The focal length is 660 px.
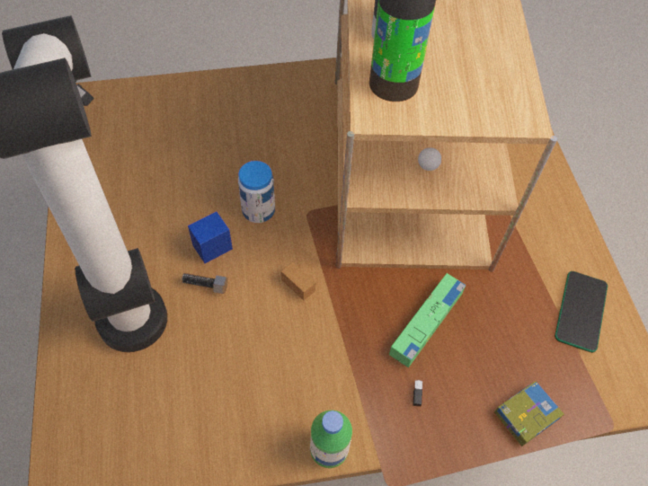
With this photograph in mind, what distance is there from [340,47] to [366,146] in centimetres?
36.9

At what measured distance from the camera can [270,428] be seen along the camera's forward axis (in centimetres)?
110.8

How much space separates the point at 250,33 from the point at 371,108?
181.7 centimetres

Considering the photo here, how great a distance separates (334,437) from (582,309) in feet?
1.810

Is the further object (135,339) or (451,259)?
(451,259)

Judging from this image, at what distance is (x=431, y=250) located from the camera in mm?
1289

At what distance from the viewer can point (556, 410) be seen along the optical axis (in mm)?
1111

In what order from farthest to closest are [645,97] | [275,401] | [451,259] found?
[645,97]
[451,259]
[275,401]

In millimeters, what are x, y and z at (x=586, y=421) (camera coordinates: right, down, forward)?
(442, 301, 1130)

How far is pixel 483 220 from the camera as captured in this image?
4.363 ft

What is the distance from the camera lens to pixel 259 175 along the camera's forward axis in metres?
1.238

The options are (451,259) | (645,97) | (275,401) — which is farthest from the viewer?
(645,97)

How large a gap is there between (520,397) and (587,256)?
352 mm

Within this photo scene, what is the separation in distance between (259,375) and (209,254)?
25.5 cm

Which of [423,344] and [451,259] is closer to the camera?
[423,344]

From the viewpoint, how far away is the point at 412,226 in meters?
1.317

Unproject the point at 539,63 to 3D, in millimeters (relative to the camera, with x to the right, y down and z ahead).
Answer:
(842, -702, 2600)

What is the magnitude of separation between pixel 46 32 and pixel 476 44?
0.664m

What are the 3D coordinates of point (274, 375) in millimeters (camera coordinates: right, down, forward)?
(-86, 230, 1158)

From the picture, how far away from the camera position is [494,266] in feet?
4.146

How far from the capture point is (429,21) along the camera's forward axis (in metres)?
0.888

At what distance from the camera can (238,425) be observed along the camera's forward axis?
110.9 centimetres
